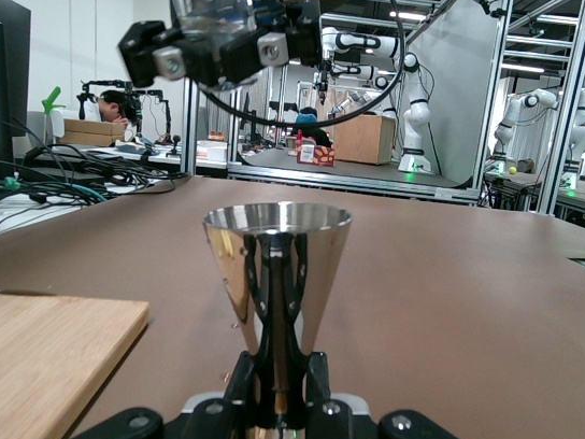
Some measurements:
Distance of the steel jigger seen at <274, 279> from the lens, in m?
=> 0.109 meters
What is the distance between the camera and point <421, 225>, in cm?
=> 95.0 centimeters
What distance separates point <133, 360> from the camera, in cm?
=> 32.1 centimeters
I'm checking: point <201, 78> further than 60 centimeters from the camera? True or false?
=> False
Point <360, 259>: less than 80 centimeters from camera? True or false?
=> True
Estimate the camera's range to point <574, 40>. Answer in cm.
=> 123.0 centimeters
